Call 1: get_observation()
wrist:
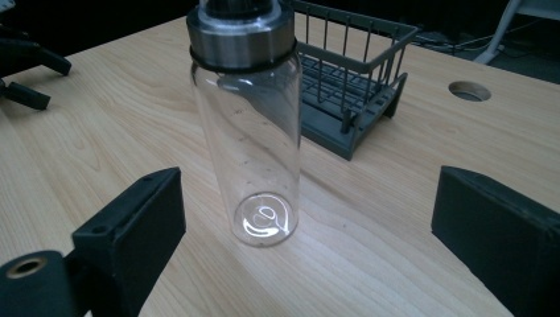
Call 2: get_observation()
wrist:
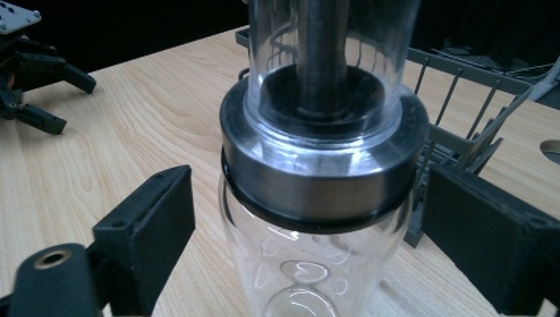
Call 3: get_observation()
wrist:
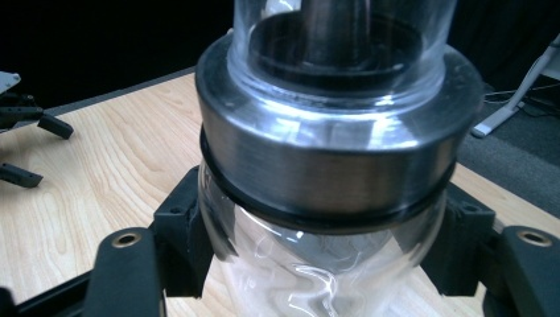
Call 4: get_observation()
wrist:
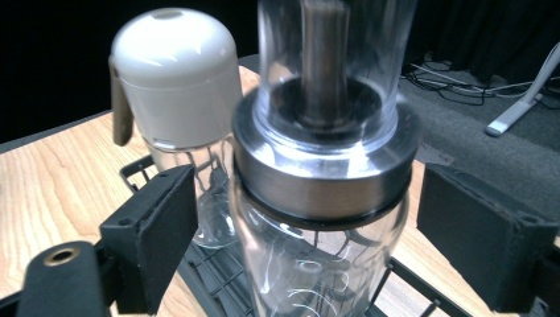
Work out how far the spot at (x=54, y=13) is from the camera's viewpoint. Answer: Around 108.0 cm
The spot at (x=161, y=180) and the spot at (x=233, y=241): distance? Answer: Around 15.8 cm
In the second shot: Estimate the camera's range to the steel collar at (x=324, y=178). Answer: Around 5.7 cm
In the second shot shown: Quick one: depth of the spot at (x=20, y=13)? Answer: Around 30.8 cm
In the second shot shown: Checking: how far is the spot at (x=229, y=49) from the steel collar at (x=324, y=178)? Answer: Around 50.2 cm
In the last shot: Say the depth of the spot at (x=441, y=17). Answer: Around 176.8 cm
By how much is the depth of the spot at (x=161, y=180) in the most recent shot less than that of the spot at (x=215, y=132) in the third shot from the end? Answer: 24.7 cm
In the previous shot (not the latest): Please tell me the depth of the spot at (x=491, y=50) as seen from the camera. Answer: Around 167.7 cm
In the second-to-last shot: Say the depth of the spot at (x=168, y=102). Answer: Around 50.5 cm
